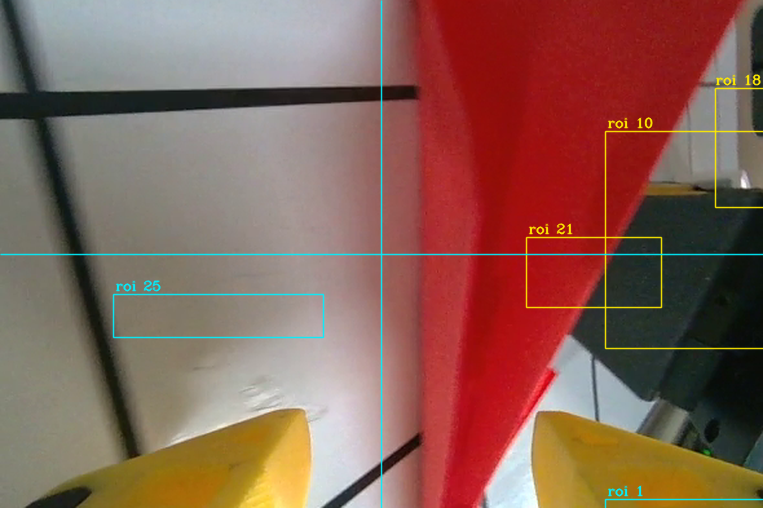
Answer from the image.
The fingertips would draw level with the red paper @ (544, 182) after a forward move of 0.05 m.
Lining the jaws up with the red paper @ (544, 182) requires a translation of 0.03 m to the right and 0.03 m up.
